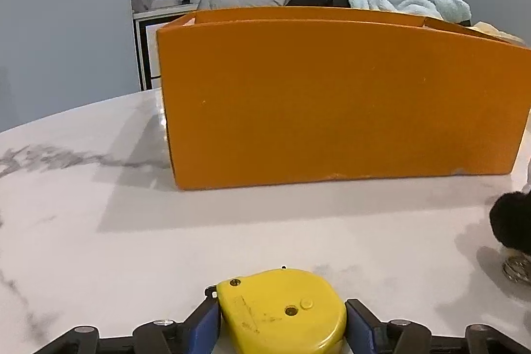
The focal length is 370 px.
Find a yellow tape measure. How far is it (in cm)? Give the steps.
Location: (282, 325)
Opposite edges: (231, 339), (346, 311)
Span in pixels = sqrt((346 - 231)^2 + (339 - 311)^2) = 118 px
Actual span ≈ 4.6 cm
Distance = focal length * actual span / span in pixels = 370 * 4.6 / 118 = 14.4 cm
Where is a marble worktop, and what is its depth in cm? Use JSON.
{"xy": [55, 236], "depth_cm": 21.6}
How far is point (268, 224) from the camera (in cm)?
22.8
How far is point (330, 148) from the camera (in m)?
0.251
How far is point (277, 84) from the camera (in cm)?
21.9
